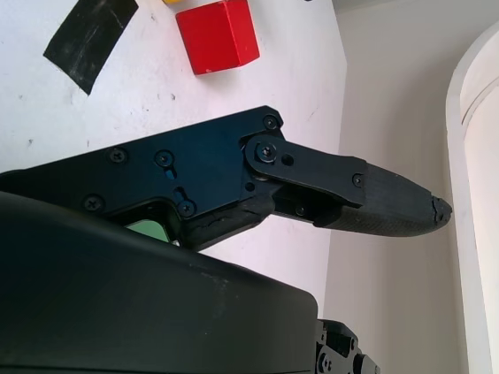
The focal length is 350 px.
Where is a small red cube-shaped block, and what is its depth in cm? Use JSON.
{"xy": [217, 30], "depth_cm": 27.4}
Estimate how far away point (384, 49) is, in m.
1.021
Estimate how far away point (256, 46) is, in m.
0.312
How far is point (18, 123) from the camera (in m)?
0.168
